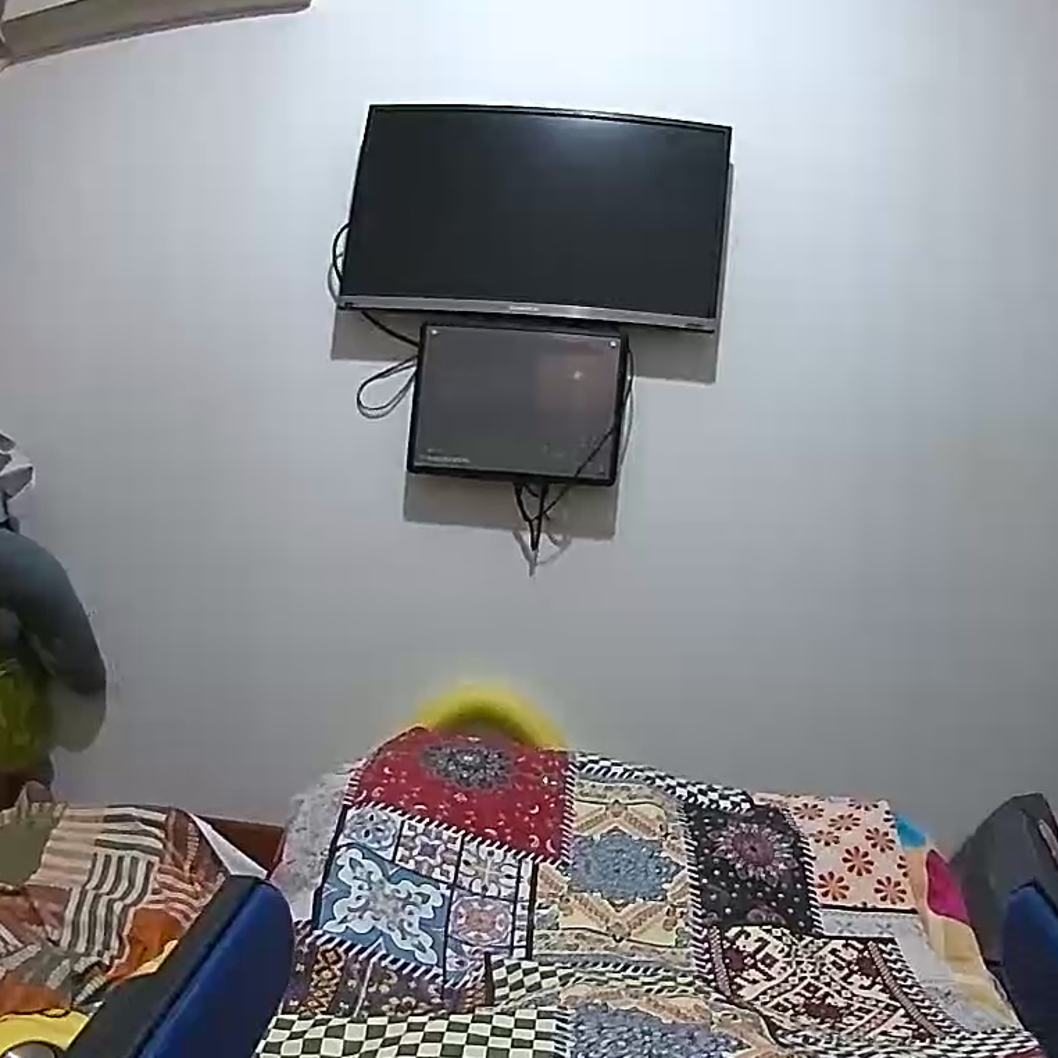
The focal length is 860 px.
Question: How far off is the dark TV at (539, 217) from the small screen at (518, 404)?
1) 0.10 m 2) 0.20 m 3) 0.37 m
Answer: 3)

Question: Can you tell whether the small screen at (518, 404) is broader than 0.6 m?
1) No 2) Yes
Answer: 1)

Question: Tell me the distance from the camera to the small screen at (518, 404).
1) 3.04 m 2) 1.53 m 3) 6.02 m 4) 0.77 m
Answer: 2)

